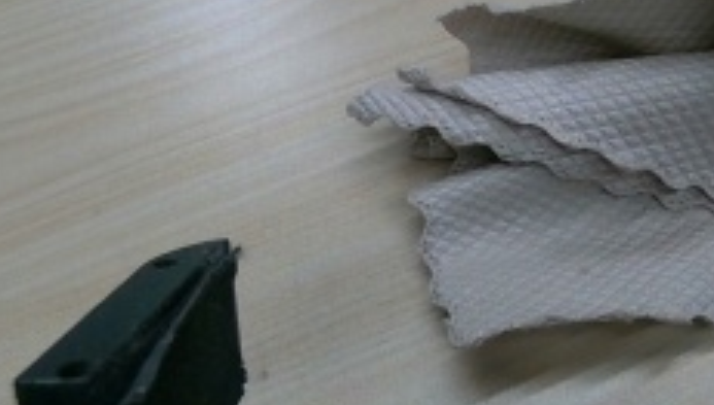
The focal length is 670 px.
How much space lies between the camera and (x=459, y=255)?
0.160 meters

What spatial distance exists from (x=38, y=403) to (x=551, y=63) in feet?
0.490

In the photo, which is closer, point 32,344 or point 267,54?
point 32,344

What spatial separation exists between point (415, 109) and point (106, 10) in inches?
5.35

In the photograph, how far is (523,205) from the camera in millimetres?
164

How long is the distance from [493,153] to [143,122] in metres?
0.104

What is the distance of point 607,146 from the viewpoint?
0.507 feet

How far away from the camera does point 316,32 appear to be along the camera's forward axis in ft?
0.729

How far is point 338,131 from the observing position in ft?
0.634

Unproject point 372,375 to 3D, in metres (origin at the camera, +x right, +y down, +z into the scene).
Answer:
(0.004, 0.038, 0.146)

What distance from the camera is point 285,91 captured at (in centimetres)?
20.7

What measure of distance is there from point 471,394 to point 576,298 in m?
0.033

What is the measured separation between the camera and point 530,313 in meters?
0.144

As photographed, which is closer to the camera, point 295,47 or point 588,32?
point 588,32

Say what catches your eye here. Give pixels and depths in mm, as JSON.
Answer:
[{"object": "cloth", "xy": [697, 159], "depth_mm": 156}]

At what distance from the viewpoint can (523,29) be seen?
6.92 inches

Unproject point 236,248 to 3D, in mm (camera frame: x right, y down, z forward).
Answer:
(-29, 12, 173)

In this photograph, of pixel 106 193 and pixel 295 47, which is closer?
pixel 106 193
